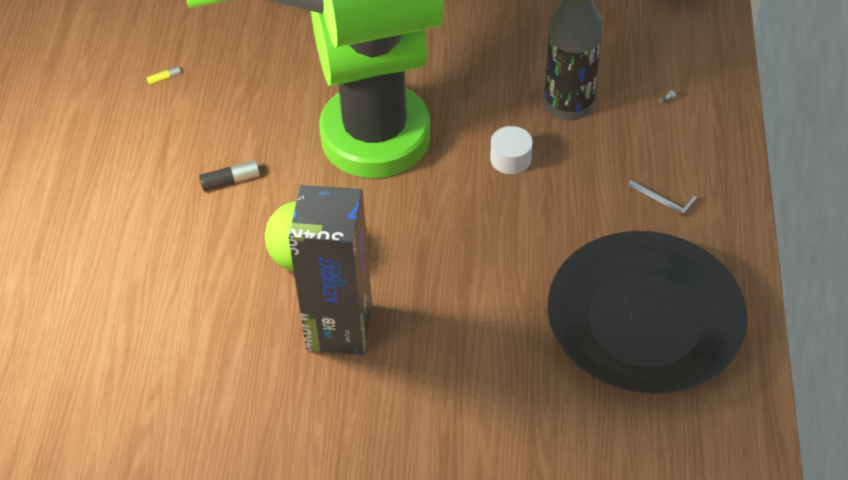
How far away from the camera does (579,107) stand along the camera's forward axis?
1732 mm

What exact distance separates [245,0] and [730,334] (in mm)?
806

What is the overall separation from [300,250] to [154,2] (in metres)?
0.645

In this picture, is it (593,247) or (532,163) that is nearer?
(593,247)

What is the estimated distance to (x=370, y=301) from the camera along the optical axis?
1.559 m

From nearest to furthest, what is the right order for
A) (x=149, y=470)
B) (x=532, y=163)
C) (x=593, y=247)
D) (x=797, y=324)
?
(x=149, y=470)
(x=593, y=247)
(x=532, y=163)
(x=797, y=324)

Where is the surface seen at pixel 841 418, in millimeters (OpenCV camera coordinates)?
(581, 248, 1946)

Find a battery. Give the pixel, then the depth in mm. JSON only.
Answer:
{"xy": [229, 175], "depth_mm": 1680}

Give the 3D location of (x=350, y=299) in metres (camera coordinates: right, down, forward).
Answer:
(-0.077, 0.062, 1.457)

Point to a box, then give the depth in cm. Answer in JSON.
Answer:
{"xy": [331, 268], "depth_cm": 141.7}

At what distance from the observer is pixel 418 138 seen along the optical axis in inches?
66.46

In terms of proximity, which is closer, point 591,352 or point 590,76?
point 591,352

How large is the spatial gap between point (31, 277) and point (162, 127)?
263 millimetres

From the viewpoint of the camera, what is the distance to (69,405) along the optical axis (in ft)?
4.952

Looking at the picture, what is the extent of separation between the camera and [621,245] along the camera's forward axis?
5.261 feet

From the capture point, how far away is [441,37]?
1.843 metres

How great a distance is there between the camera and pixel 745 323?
5.010 ft

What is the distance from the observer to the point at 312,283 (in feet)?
4.732

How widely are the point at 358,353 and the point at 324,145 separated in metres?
0.295
